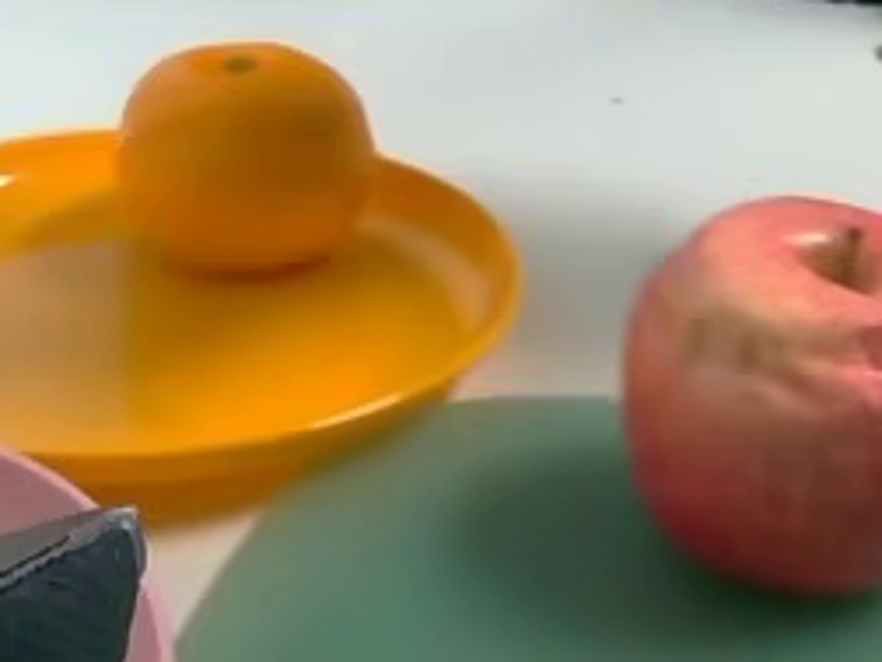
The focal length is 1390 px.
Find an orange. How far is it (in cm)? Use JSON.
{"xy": [253, 159], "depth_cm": 37.7}
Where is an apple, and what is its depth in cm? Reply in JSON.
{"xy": [827, 387], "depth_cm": 24.9}
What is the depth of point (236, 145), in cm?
37.5
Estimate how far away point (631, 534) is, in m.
0.29
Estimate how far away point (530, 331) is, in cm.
37.9
